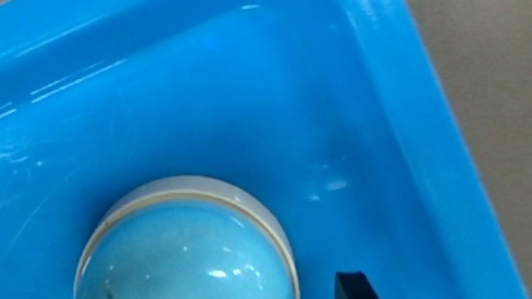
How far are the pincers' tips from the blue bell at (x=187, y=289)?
2.8cm
